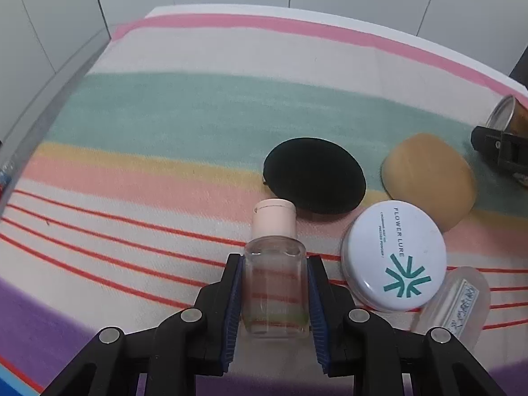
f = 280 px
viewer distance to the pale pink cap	12.0 centimeters.
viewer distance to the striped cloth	17.0 centimeters.
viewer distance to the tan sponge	14.2 centimeters.
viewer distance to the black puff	14.6 centimeters.
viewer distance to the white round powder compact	11.7 centimeters.
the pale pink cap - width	1.9 centimeters.
